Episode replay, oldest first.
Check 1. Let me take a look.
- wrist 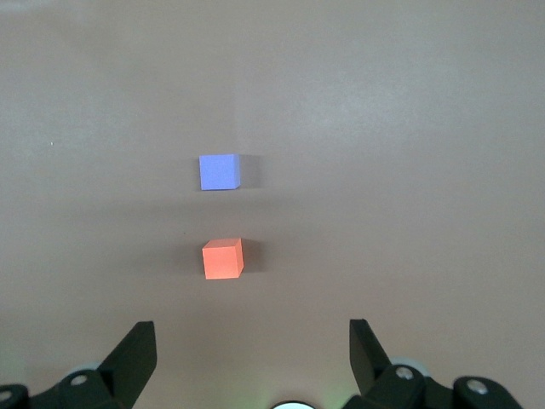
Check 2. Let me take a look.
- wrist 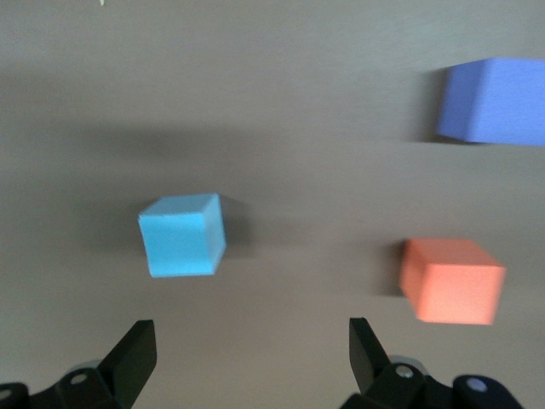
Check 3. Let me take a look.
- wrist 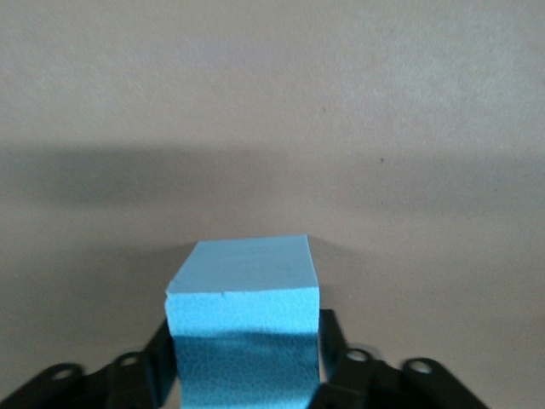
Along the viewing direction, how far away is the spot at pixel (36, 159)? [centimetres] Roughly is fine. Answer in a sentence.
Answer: From the viewpoint of this photo, the spot at pixel (36, 159) is 17 cm away.
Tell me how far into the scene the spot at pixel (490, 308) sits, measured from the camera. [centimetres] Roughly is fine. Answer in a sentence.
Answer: The spot at pixel (490, 308) lies at roughly 19 cm from the camera.
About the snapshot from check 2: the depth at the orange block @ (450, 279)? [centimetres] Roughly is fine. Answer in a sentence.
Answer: The distance between the lens and the orange block @ (450, 279) is 29 cm.
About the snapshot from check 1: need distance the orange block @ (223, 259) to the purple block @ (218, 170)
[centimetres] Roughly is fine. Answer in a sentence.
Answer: Measured in 3D, the distance from the orange block @ (223, 259) to the purple block @ (218, 170) is 16 cm.
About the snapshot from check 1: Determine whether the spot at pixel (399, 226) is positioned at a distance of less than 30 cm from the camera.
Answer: No.
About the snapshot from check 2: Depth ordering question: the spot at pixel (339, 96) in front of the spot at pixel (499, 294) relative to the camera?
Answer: Yes.
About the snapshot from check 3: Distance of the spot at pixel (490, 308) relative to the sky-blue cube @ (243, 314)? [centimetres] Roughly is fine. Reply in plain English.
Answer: Straight-line distance, the sky-blue cube @ (243, 314) to the spot at pixel (490, 308): 15 cm.
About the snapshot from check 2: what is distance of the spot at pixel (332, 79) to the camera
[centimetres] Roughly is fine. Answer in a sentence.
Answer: Looking through the camera, the spot at pixel (332, 79) is about 29 cm away.
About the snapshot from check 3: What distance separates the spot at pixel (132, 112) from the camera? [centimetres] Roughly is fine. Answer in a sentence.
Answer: The spot at pixel (132, 112) lies at roughly 16 cm from the camera.
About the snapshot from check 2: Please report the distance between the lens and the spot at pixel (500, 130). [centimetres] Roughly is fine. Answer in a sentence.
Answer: The photo places the spot at pixel (500, 130) at a depth of 25 cm.
